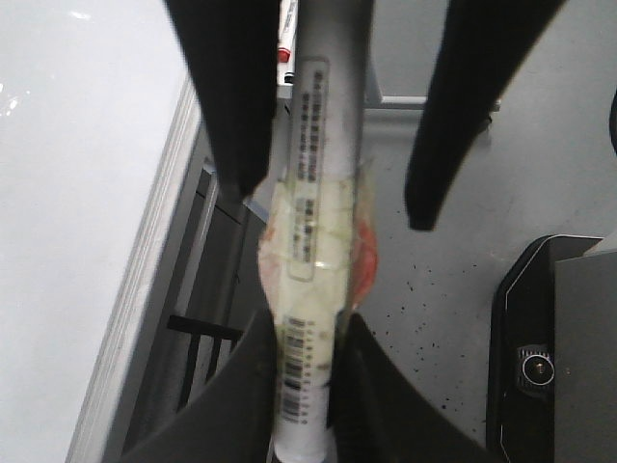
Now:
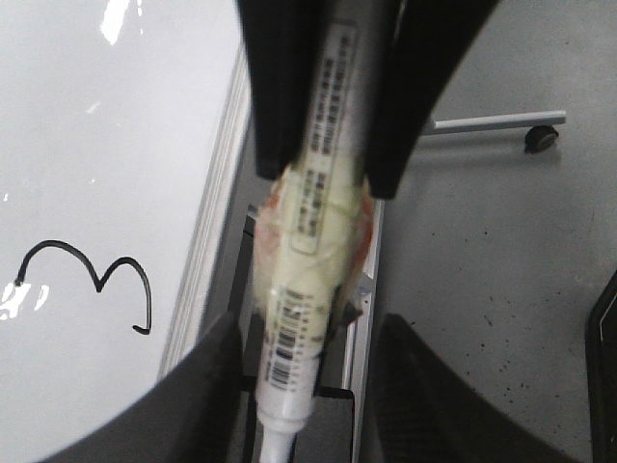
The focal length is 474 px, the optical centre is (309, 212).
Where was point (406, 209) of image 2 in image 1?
hidden
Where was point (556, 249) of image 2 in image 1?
[477, 226]
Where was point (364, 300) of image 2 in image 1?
hidden
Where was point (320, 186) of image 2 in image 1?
moved
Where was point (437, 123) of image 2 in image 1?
[383, 98]
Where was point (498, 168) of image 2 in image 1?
hidden
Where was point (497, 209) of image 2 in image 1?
hidden
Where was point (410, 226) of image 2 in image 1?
hidden
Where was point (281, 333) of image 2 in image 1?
moved
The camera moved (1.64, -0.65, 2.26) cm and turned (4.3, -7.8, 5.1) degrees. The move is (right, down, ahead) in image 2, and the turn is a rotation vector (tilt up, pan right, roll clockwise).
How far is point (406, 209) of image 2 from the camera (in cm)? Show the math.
Same point in image 1: hidden, so can't triangulate
Depth by eye ≈ 116.7 cm
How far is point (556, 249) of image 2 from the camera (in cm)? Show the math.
Same point in image 1: (477, 226)
Lens distortion: small
Without the rotation = (477, 226) rotated by (-4.3, 7.8, -5.1) degrees = (557, 245)
Parallax in y = 245 − 249 = -4 px, too small to triangulate
Depth by eye ≈ 100.0 cm
